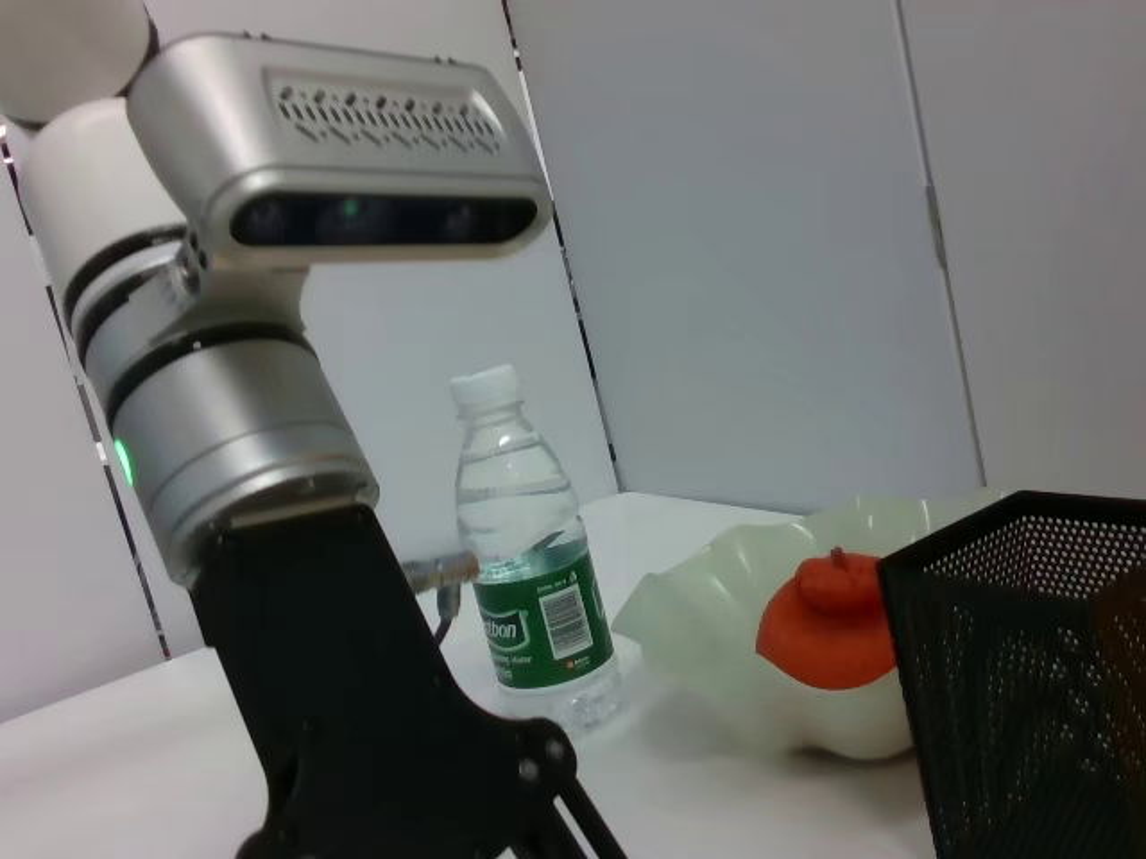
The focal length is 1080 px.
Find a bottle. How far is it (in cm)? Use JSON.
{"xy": [534, 589], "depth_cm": 50.6}
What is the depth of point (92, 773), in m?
0.62
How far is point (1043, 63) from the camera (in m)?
0.54
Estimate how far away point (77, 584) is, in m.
0.81
